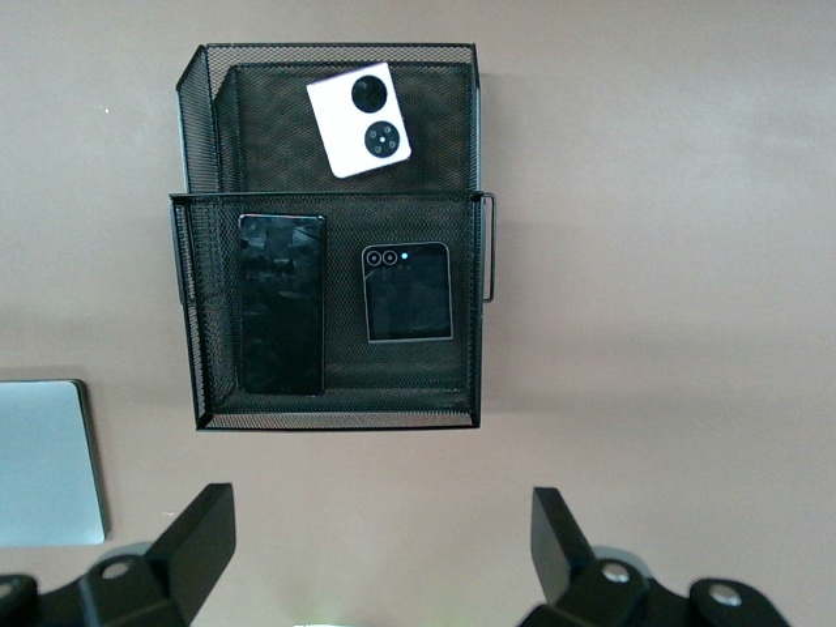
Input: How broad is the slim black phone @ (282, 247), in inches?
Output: approximately 3 inches
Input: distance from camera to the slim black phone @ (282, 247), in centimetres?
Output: approximately 42 centimetres
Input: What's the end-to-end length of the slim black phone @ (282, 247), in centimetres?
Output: approximately 16 centimetres
